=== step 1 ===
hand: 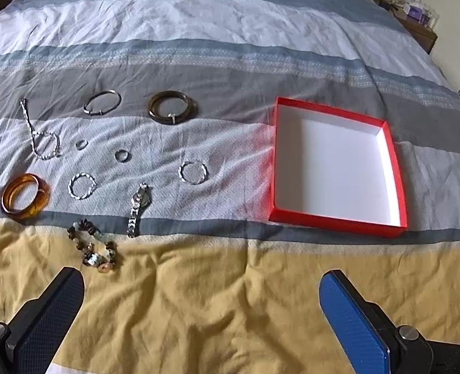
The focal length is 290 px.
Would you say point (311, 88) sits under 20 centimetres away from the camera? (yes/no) No.
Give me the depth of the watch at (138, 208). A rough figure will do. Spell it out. Thirty-six centimetres.
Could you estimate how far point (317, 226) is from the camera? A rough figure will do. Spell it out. Thirty-seven centimetres.
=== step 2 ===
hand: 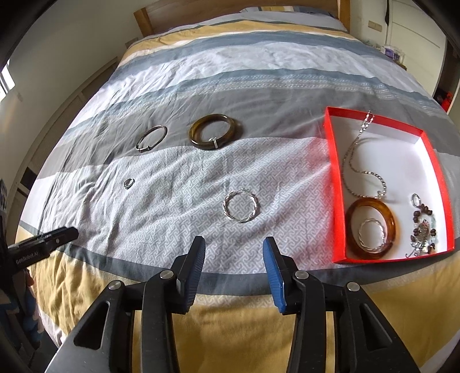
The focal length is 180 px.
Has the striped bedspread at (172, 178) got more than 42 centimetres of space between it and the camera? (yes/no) No.
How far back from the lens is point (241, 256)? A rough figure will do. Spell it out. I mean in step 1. Thirty-four centimetres.
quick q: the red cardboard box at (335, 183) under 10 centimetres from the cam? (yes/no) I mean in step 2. No.
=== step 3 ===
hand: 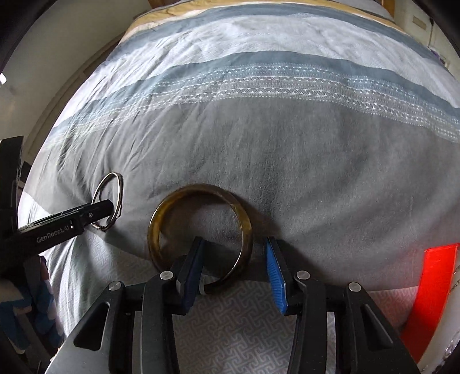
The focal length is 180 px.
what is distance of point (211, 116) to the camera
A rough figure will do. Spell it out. Fifteen centimetres.
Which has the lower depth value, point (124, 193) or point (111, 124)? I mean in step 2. Point (124, 193).
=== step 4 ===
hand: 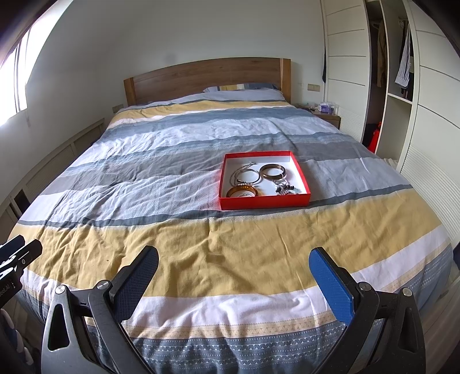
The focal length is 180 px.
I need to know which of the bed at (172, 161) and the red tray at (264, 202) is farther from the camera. The bed.
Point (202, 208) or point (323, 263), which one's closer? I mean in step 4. Point (323, 263).
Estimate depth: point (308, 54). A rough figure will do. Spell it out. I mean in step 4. One hundred forty-three centimetres.
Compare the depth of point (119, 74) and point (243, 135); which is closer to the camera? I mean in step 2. Point (243, 135).
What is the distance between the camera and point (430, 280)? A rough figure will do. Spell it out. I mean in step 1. Thirty-five centimetres.
